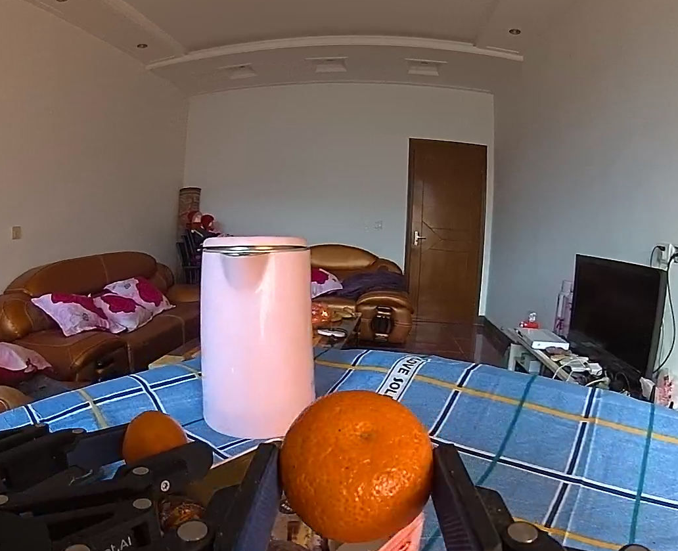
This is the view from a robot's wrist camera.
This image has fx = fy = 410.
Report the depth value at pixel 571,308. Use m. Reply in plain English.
Looks like 1.99 metres.
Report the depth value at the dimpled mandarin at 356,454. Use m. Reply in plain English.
Looks like 0.10 metres.
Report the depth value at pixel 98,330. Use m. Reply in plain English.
Looks like 2.06 metres.
